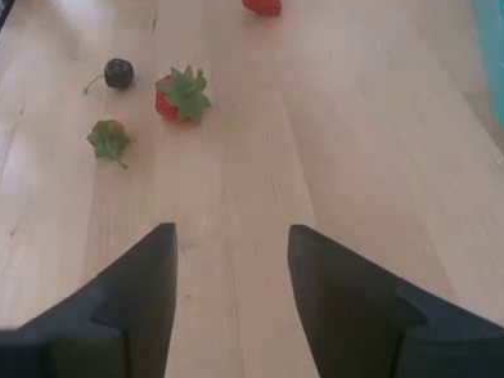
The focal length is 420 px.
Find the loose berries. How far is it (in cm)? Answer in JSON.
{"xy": [179, 93], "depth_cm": 27.8}
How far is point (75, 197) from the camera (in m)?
0.29
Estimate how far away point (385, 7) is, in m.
0.29
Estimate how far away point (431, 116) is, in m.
0.22
